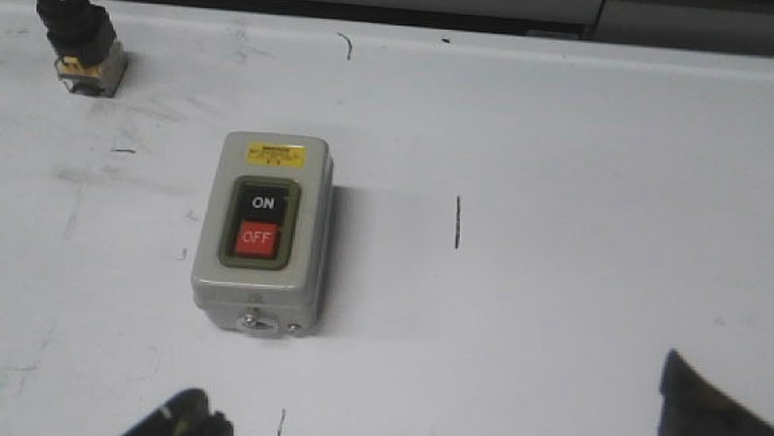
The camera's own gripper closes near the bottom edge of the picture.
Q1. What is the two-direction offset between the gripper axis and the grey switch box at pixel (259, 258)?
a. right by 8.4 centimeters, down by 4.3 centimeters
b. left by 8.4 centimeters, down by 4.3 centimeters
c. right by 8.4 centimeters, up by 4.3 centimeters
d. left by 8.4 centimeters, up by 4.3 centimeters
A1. b

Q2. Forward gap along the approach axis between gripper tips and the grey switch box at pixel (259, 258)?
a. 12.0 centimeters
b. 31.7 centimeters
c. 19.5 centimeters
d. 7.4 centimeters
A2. c

